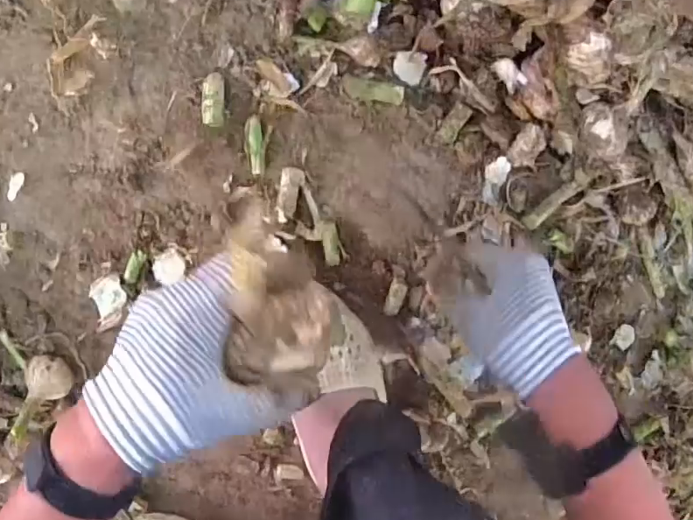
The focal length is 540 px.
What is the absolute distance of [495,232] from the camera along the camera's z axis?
0.460 metres

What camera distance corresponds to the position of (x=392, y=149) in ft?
1.456

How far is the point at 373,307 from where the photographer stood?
1.557 ft

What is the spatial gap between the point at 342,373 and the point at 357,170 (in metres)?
0.171

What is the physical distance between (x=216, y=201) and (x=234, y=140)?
0.055 meters

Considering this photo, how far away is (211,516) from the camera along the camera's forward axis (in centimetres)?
54.2

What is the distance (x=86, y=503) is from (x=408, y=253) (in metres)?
0.326

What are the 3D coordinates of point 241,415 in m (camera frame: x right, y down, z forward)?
(-0.050, 0.078, 0.257)

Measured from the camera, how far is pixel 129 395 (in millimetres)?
250

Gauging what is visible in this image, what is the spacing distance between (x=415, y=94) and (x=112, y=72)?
0.849 feet

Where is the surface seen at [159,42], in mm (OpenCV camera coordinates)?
(-150, -187, 411)

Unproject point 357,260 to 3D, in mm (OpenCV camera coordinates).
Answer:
(10, 0, 469)

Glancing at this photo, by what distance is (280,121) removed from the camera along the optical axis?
1.428 ft

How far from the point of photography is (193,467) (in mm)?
533

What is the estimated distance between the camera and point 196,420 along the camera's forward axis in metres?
0.251

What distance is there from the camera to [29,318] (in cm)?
46.7
